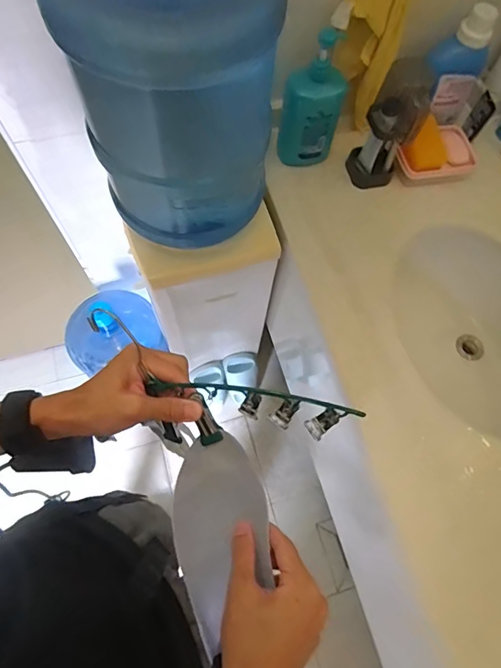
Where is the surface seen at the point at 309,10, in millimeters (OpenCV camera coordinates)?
(93, -509, 661)

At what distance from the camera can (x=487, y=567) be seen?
1.097 meters

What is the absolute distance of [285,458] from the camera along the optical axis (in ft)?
4.561

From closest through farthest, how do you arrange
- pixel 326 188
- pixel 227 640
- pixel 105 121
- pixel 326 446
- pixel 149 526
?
pixel 227 640 → pixel 105 121 → pixel 149 526 → pixel 326 188 → pixel 326 446

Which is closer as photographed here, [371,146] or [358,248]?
[371,146]

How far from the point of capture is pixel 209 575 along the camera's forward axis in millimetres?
383

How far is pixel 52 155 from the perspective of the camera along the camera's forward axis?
88.0 cm

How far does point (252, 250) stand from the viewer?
30.56 inches

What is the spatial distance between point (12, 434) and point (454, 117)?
952mm

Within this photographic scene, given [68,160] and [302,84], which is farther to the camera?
[68,160]

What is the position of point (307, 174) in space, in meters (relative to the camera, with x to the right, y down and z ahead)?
(0.115, -0.322, 0.850)

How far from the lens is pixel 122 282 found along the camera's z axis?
125.3 cm

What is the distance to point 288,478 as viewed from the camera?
4.565 ft

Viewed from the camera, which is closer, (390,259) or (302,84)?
(302,84)

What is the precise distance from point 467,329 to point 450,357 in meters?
0.089

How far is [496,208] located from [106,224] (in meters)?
0.900

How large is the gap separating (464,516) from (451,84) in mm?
1088

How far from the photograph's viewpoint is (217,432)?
15.73 inches

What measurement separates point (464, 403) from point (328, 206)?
1.891 feet

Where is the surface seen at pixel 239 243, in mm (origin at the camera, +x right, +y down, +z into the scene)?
(-20, -166, 771)

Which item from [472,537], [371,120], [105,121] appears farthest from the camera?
[472,537]

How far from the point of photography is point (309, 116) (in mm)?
723

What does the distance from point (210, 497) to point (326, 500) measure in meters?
1.074
